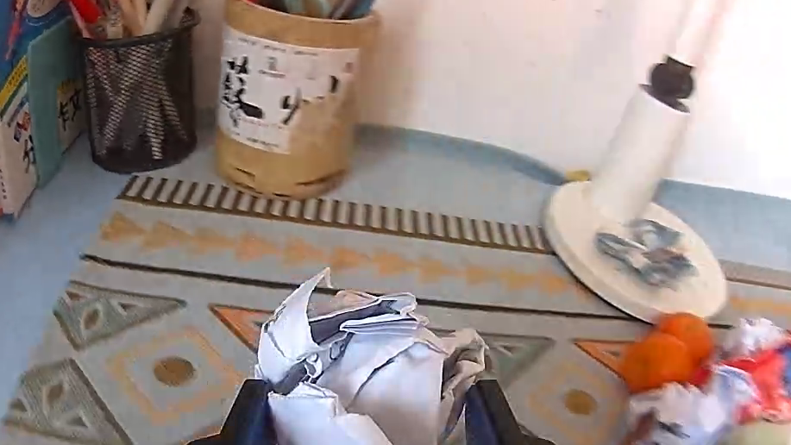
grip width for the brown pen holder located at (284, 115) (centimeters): 8.6
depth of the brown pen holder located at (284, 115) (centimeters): 30.5
